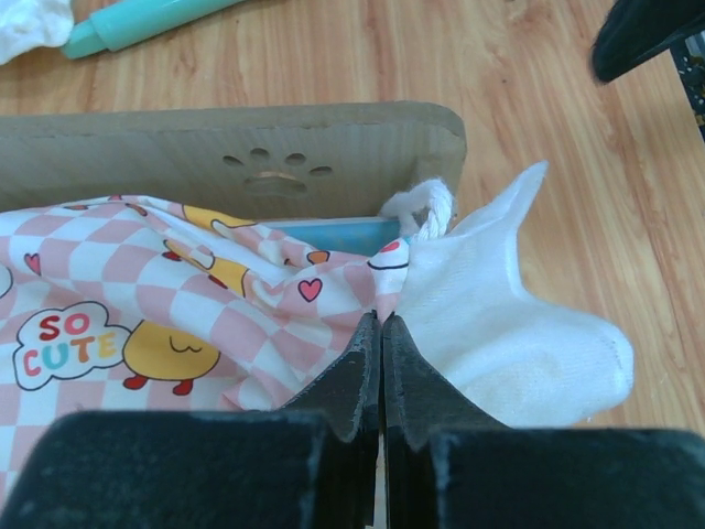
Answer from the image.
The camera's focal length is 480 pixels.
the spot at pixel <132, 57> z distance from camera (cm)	43.9
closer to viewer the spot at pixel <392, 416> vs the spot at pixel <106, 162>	spot at pixel <392, 416>
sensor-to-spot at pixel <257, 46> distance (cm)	43.2
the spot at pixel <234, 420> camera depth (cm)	3.5
